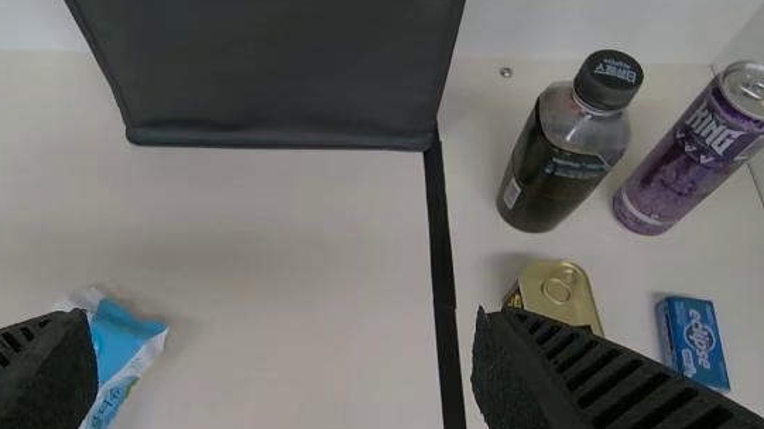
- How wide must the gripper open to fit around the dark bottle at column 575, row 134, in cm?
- The dark bottle at column 575, row 134 has a width of 7 cm.
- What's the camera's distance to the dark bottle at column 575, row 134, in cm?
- The estimated depth of the dark bottle at column 575, row 134 from the camera is 40 cm.
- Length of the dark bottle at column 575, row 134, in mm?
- The physical length of the dark bottle at column 575, row 134 comes to roughly 160 mm.
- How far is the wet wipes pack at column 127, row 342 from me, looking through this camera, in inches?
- The estimated depth of the wet wipes pack at column 127, row 342 from the camera is 16 in.
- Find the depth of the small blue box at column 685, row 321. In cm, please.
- From the viewpoint of this photo, the small blue box at column 685, row 321 is 45 cm away.
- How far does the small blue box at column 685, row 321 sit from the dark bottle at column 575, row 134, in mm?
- The distance separating the dark bottle at column 575, row 134 and the small blue box at column 685, row 321 is roughly 188 mm.
